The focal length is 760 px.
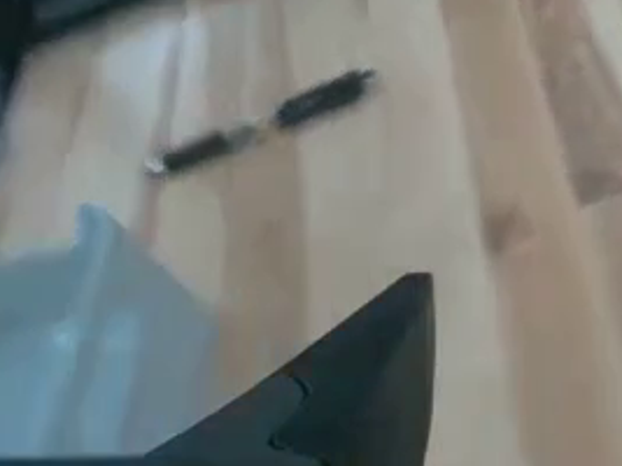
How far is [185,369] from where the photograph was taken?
1.152 ft

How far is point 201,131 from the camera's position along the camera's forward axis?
46.2 cm

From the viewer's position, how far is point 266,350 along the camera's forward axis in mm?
356

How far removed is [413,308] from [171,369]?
0.26m

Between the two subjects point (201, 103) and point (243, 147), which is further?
point (201, 103)

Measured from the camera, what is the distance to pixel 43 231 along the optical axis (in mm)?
486

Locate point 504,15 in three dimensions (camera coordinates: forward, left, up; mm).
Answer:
(386, -102, 116)

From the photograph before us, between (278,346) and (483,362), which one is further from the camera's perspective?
(278,346)

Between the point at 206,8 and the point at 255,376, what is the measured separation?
283 millimetres

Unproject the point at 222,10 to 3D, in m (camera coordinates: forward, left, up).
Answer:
(0.519, 0.057, 0.149)

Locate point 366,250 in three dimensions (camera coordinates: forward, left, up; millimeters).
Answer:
(354, -27, -8)

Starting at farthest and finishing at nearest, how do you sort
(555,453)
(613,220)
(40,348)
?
(40,348) → (613,220) → (555,453)

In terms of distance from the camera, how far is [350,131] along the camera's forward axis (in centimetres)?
40.0

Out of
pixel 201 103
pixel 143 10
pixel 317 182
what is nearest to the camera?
pixel 317 182

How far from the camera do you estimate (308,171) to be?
0.40 metres

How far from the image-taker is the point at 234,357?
0.36m

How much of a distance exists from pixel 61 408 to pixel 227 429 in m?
0.24

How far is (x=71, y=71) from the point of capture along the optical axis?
1.874 feet

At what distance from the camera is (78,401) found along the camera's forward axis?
298 mm

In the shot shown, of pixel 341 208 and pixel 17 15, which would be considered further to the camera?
pixel 17 15

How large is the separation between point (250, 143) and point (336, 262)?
10.7 centimetres

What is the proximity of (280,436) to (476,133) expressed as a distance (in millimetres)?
308

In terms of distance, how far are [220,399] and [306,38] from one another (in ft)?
0.72
